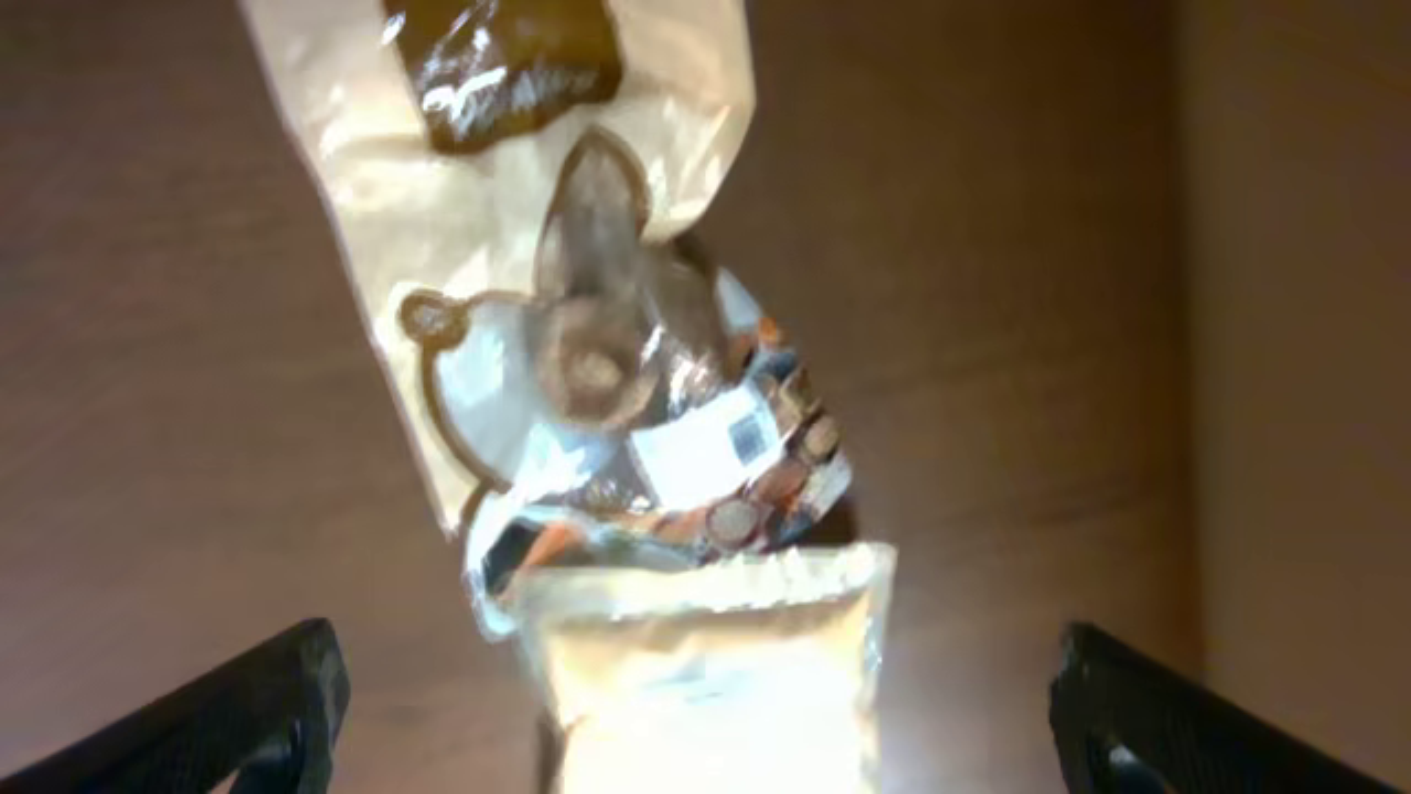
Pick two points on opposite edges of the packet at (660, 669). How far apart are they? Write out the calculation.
Real span ~ 14.7 cm
Edges: (528, 669), (878, 669)
Span in pixels = 878 - 528 = 350 px
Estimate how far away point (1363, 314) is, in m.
0.280
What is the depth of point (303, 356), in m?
0.246
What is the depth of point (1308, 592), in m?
0.318
